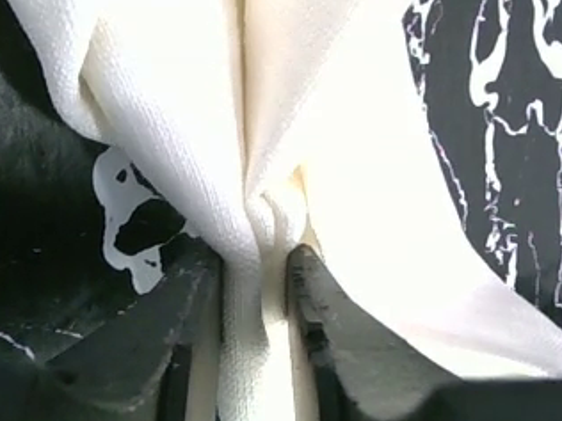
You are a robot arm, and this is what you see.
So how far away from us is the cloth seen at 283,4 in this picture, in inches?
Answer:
~4.9 inches
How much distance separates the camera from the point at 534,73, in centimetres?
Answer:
~24.3 centimetres
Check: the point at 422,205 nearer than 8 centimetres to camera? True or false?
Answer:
false
